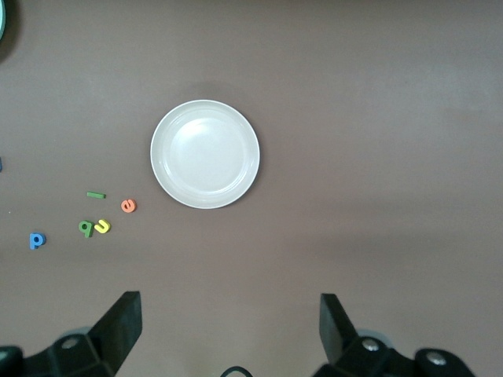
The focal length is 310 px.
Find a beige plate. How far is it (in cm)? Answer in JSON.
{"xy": [206, 155], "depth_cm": 57.4}
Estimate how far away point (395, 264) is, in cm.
61.5
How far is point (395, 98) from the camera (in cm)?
56.2
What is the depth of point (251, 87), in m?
0.557
